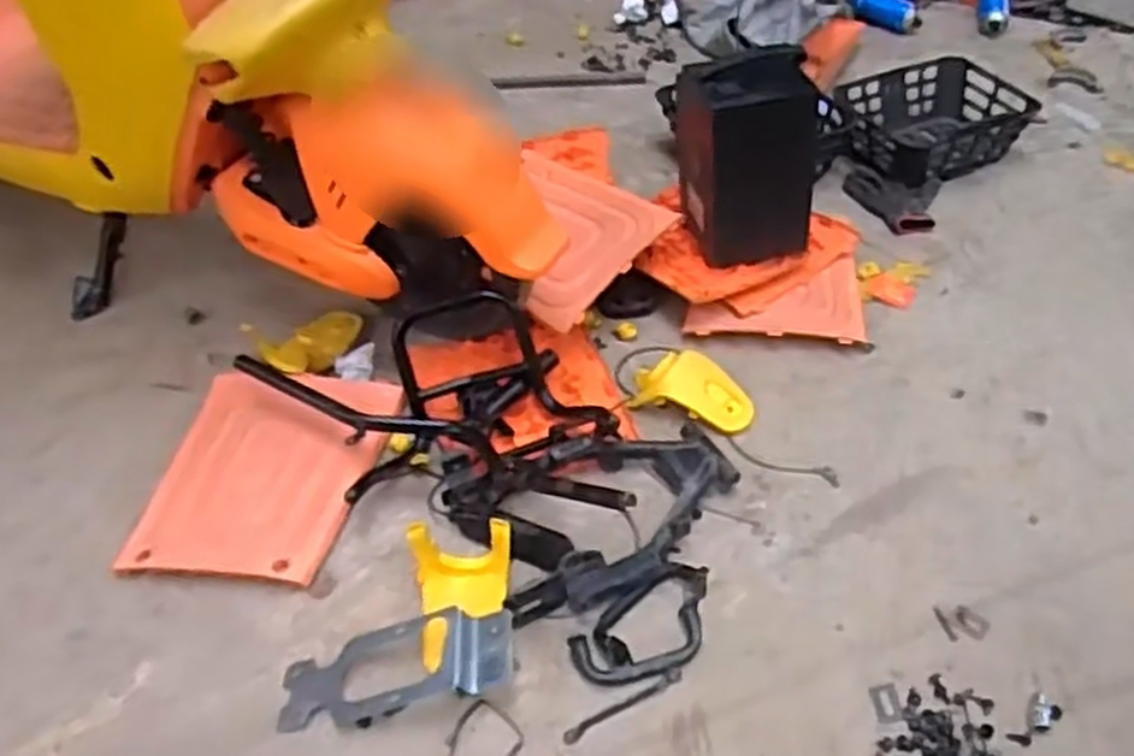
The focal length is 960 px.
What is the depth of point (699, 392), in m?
1.288
